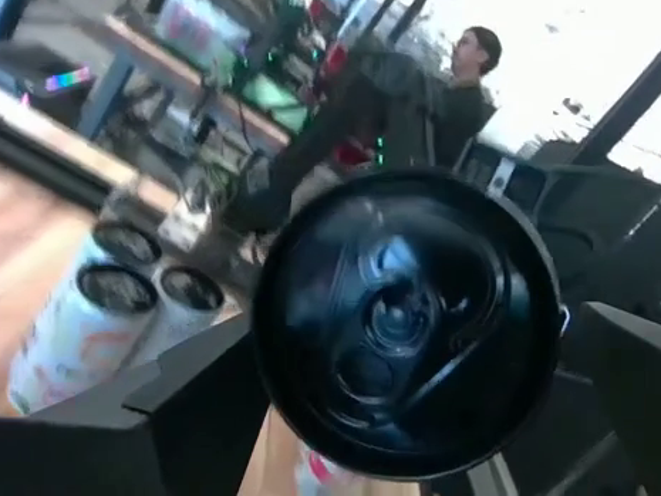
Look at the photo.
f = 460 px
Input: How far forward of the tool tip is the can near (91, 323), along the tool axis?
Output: 17.3 centimetres
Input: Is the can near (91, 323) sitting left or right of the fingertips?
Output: left
